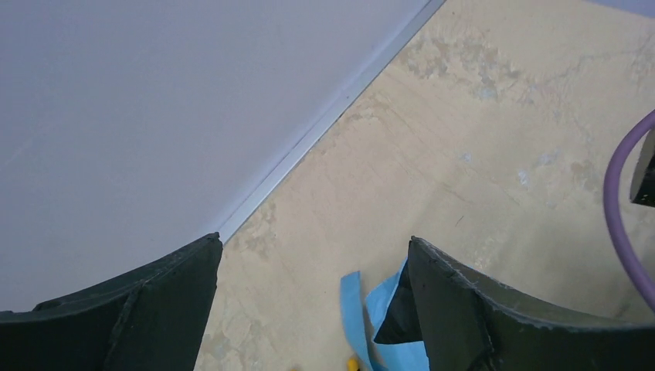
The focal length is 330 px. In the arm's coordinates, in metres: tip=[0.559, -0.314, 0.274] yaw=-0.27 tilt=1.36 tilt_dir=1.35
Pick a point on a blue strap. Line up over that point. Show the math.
Blue strap: at (351, 285)
Where the gripper would land: (369, 318)
Gap right in the picture ≈ -0.019 m
Gap up in the picture ≈ 0.036 m
Picture right, in the arm's axes = (cos(yaw), sin(yaw)) = (cos(-0.27), sin(-0.27)) = (0.964, -0.267)
Picture up, in the arm's axes = (-sin(yaw), cos(yaw)) = (0.267, 0.964)
Move = gap right · picture right + gap up · picture up = -0.019 · (0.964, -0.267) + 0.036 · (0.267, 0.964) = (-0.009, 0.040) m
Goal = tip + move = (0.559, -0.314) + (-0.009, 0.040) = (0.550, -0.274) m
Distance to move = √((-0.009)² + 0.040²) = 0.041 m
Lined up before the move (within 0.02 m)? 0.041 ≥ 0.02, so no
